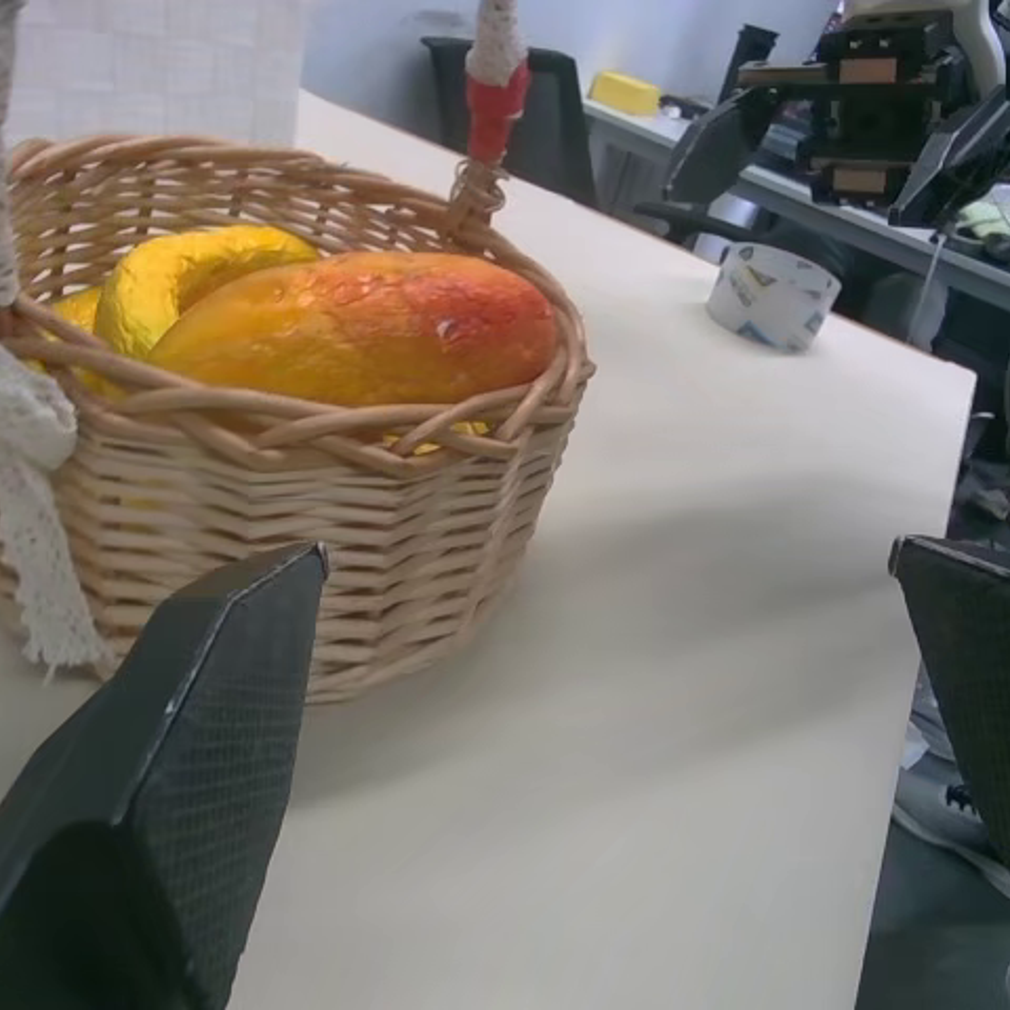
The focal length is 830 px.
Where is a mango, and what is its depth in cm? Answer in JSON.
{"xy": [362, 329], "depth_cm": 20.9}
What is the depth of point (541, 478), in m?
0.232
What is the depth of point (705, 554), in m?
0.351
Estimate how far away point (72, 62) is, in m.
0.427
